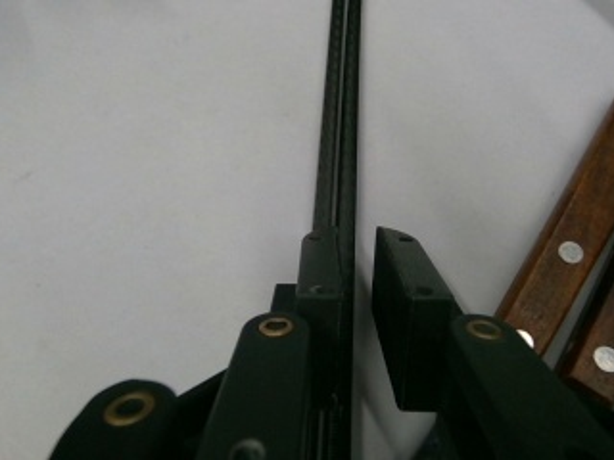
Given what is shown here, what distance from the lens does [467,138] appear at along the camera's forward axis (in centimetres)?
13.1

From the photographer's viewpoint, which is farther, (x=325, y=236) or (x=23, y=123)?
(x=23, y=123)

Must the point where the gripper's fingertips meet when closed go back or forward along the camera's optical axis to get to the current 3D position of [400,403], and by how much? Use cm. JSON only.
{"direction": "back", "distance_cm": 3.5}

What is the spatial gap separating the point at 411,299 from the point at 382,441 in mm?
50

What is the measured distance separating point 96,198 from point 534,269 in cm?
13.2

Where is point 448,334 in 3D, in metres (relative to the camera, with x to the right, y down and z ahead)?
(0.024, 0.018, 0.070)

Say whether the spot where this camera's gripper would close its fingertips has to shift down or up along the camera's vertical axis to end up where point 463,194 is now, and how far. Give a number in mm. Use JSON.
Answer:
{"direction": "up", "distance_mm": 19}

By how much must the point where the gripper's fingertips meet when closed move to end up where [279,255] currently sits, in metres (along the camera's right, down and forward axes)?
(-0.019, -0.001, 0.011)

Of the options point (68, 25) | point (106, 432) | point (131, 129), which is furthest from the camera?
point (68, 25)

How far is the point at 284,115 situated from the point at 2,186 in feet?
0.32

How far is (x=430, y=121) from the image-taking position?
0.13m

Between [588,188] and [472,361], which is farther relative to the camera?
[588,188]

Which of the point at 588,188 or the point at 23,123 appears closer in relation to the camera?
the point at 588,188

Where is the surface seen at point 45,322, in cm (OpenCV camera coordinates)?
(-7.7, 2.7, 12.2)

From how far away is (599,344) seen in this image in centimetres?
9.7

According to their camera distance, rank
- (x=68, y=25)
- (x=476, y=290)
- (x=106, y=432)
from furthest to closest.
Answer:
(x=68, y=25) > (x=476, y=290) > (x=106, y=432)

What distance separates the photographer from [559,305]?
0.10 metres

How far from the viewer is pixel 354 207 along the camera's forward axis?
0.11m

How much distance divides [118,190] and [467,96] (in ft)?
0.39

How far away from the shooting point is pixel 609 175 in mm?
111

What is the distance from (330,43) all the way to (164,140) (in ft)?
0.22

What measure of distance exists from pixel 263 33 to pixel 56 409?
0.454 feet

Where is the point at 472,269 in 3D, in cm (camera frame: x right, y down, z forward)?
(4.7, 1.1, 11.6)

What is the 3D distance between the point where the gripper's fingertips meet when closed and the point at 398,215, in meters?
0.02

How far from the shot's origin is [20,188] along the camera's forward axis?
0.458 feet

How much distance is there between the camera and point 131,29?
16.1 cm

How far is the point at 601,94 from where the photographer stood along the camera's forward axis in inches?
5.21
